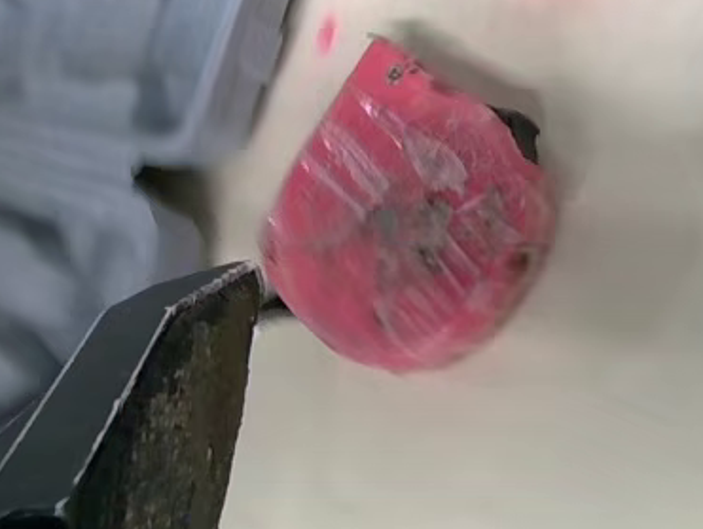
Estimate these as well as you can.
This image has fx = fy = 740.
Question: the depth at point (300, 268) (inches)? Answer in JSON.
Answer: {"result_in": 6.3}

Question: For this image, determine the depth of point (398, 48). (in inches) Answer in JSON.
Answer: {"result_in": 6.1}

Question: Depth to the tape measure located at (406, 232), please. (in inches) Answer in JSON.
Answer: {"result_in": 5.8}

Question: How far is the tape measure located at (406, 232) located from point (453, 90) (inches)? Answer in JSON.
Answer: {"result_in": 1.2}

